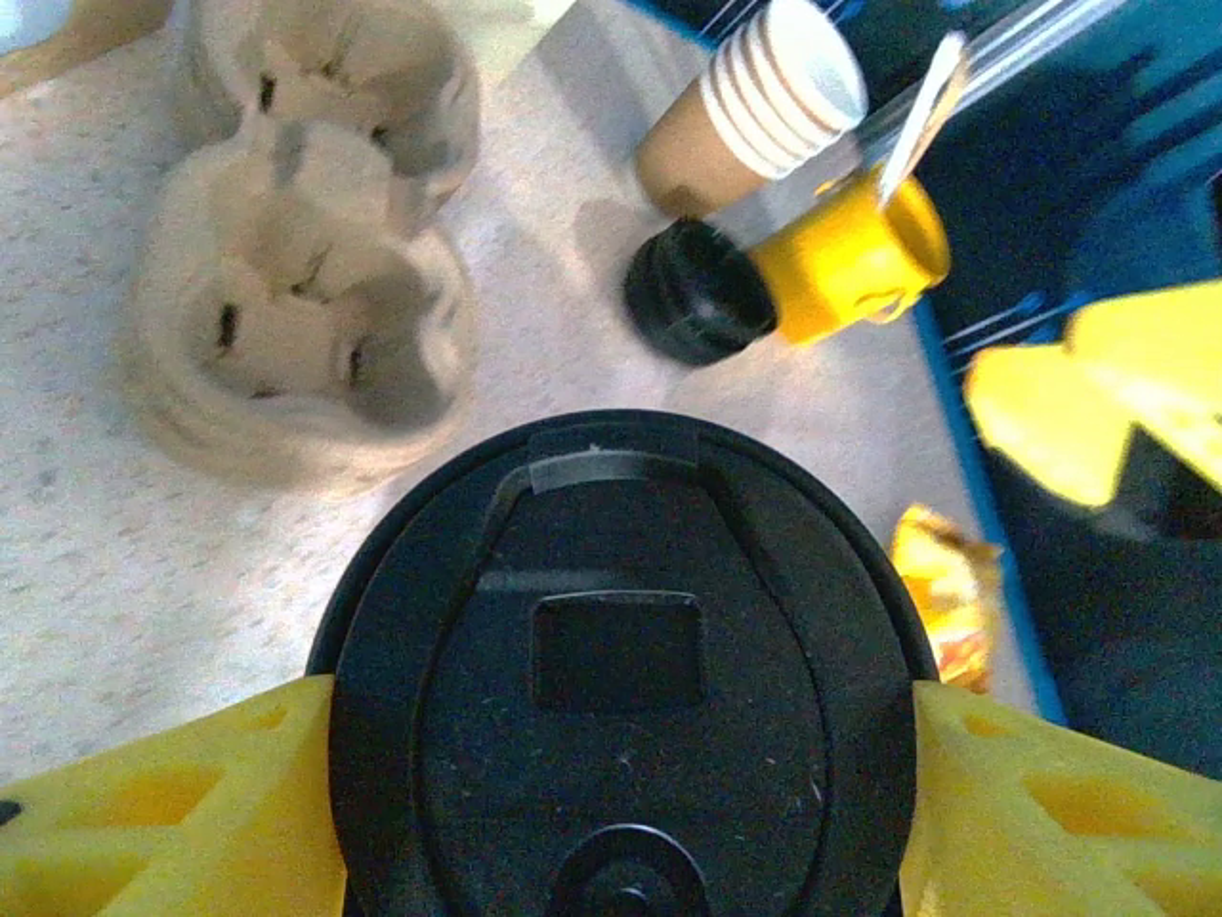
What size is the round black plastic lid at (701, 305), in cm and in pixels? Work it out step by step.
Physical size: about 8.4 cm
Endpoints: (659, 235), (731, 354)
Apparent size = sqrt((731 - 659)^2 + (354 - 235)^2) = 139 px
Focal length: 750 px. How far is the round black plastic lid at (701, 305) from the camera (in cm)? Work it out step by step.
Distance = focal length * physical size / apparent size = 750 * 8.4 / 139 = 45.3 cm
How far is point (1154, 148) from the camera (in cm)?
66.4
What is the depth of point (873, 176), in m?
0.52
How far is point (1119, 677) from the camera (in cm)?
66.5
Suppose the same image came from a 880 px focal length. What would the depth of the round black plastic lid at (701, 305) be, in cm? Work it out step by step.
Distance = focal length * physical size / apparent size = 880 * 8.4 / 139 = 53.2 cm
